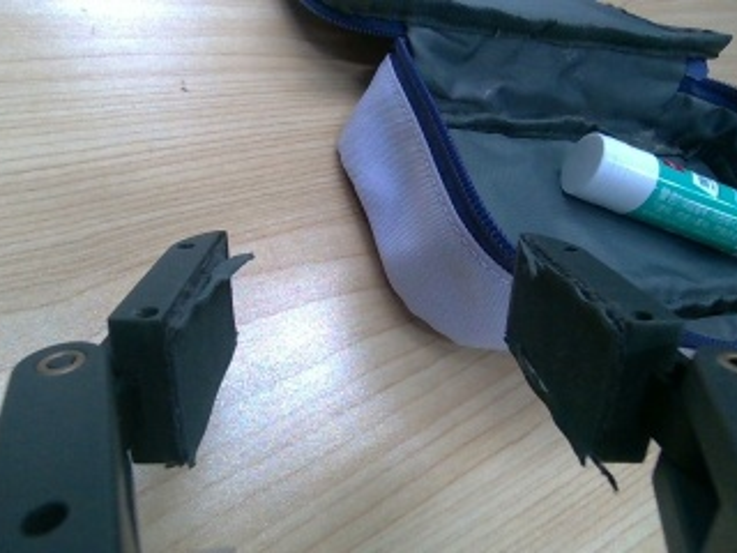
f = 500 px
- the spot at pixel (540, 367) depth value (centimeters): 10
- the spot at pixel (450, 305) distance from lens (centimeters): 14
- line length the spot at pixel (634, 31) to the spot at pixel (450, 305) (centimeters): 19
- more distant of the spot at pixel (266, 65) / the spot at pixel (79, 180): spot at pixel (266, 65)
